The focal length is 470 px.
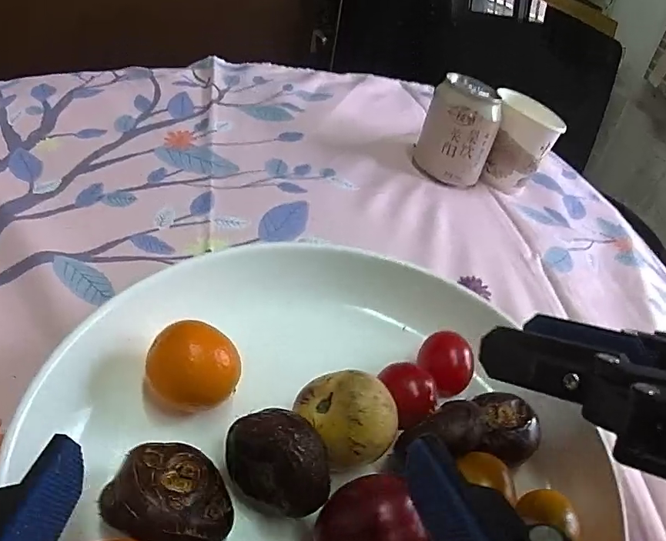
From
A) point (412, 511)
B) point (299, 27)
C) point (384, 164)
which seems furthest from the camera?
point (299, 27)

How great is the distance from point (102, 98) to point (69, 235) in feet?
0.68

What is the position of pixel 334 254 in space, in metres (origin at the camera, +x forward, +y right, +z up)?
(0.241, 0.001, 0.008)

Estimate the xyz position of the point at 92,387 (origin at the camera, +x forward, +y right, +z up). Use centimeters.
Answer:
(16.1, -9.2, -4.4)

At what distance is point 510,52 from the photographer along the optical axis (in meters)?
1.13

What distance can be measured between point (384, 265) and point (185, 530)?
16.2cm

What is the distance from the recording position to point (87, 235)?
0.843ft

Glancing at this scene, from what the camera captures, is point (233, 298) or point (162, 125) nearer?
point (233, 298)

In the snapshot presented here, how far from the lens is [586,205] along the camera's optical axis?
45.8 cm

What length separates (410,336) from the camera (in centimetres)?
24.1

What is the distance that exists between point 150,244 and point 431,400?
183 millimetres

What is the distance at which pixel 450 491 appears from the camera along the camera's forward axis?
92mm

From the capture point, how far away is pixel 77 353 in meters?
0.16

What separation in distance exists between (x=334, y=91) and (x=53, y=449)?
48.9cm

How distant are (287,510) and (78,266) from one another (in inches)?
6.98

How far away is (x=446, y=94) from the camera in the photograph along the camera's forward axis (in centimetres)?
38.0

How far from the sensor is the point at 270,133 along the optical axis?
40.1 centimetres

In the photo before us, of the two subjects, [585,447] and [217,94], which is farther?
[217,94]

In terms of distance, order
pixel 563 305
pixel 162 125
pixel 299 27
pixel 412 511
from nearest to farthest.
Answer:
pixel 412 511, pixel 563 305, pixel 162 125, pixel 299 27

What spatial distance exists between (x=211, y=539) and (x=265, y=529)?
0.097 ft

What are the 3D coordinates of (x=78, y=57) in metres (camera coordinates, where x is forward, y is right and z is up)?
(0.858, -0.531, 0.489)

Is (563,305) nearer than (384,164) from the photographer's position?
Yes

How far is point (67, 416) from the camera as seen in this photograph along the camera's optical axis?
14.7 centimetres
